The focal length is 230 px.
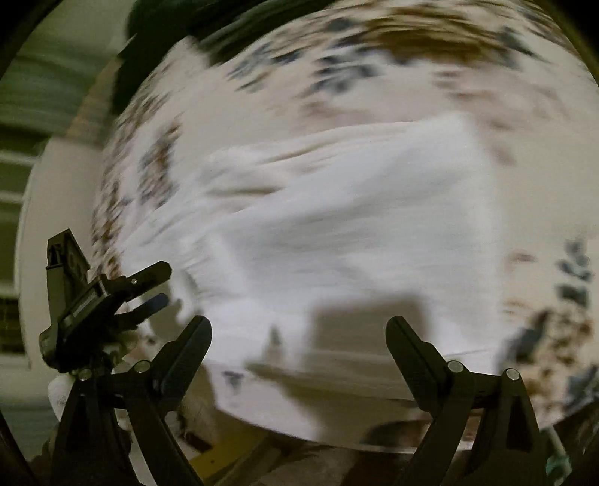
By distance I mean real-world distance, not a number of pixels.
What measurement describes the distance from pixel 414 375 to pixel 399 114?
0.694 ft

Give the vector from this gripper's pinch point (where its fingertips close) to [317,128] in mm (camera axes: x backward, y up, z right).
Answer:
(-84, 166, 21)

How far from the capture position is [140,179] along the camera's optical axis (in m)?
0.473

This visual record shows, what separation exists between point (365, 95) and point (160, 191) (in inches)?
15.69

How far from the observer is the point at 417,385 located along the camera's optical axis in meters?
0.070

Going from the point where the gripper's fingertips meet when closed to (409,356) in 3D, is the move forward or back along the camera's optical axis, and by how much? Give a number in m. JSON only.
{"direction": "back", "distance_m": 0.048}

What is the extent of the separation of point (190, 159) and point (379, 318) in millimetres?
365

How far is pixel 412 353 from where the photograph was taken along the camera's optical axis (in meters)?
0.079

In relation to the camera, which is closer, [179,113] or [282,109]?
[282,109]

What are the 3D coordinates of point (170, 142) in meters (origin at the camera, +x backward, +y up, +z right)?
(-0.396, 0.234, -0.267)

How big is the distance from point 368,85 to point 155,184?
0.441 m

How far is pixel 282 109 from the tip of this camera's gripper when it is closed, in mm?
240

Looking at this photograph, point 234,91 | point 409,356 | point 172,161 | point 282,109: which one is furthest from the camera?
point 172,161

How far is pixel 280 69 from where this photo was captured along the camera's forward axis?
252 mm

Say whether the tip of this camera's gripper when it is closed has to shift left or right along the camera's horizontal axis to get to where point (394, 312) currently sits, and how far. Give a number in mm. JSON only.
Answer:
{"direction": "right", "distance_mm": 79}

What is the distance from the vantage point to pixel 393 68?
17.4 centimetres

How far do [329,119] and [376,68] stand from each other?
0.091 meters

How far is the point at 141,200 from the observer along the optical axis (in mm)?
450

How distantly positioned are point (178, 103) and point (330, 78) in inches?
16.52

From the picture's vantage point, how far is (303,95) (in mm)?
227

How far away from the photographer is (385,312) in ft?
0.577

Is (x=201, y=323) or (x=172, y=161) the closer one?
(x=201, y=323)

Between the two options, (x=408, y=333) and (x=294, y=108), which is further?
(x=294, y=108)

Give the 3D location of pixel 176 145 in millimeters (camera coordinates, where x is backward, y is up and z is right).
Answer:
(-378, 215, -239)

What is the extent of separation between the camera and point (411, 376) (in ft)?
0.248

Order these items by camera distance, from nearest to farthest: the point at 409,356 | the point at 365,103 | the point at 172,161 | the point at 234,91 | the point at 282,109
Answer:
the point at 409,356, the point at 365,103, the point at 282,109, the point at 234,91, the point at 172,161

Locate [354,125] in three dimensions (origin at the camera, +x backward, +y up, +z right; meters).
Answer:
(-0.190, 0.122, 0.055)
